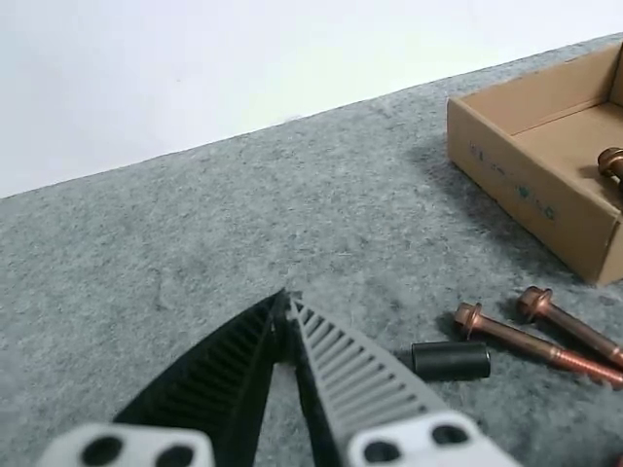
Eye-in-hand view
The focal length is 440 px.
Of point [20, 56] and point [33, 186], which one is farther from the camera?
Point [33, 186].
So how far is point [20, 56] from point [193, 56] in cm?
About 14.7 centimeters.
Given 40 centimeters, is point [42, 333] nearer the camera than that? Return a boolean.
True
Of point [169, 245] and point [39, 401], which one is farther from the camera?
Point [169, 245].
